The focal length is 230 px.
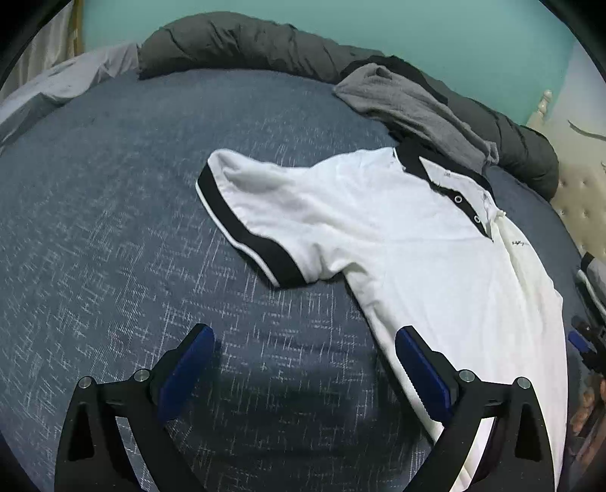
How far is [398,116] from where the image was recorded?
41.8cm

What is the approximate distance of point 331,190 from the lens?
0.679ft

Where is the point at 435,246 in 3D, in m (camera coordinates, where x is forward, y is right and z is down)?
(0.195, 0.124, -0.010)

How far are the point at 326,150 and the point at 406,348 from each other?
0.26 meters

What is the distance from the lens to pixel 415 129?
417 mm

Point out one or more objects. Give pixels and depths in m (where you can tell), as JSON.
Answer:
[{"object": "dark blue flecked bed cover", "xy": [114, 227], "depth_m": 0.140}, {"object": "rolled grey quilt", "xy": [235, 45]}]

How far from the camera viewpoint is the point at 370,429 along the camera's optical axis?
0.369 ft

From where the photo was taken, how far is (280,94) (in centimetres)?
40.6

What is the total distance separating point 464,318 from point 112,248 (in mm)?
285

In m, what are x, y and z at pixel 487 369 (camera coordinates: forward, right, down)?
(0.135, 0.155, 0.095)

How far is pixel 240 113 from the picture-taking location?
12.04 inches

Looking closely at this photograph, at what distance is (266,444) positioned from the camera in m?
0.10

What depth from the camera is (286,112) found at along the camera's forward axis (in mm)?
338

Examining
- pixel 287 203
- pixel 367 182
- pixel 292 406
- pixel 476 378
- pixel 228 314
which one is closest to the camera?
pixel 476 378

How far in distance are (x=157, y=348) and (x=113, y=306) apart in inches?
1.71

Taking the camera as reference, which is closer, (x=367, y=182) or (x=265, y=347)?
(x=265, y=347)

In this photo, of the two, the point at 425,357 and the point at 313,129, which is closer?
the point at 425,357

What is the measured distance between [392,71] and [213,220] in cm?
67.3
